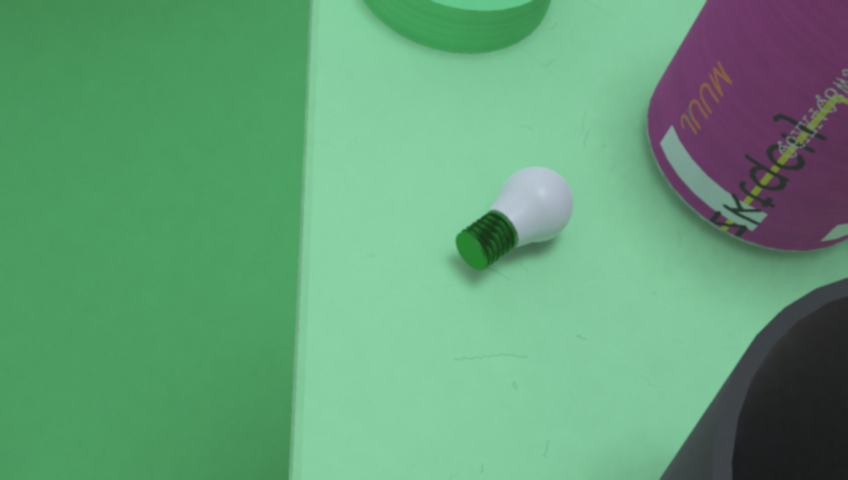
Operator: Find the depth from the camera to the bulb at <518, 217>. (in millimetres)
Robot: The depth is 246 mm.
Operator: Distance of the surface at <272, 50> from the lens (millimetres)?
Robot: Approximately 1364 mm.
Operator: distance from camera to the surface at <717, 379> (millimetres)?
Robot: The surface at <717, 379> sits about 251 mm away.
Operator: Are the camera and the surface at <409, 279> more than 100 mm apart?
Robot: yes
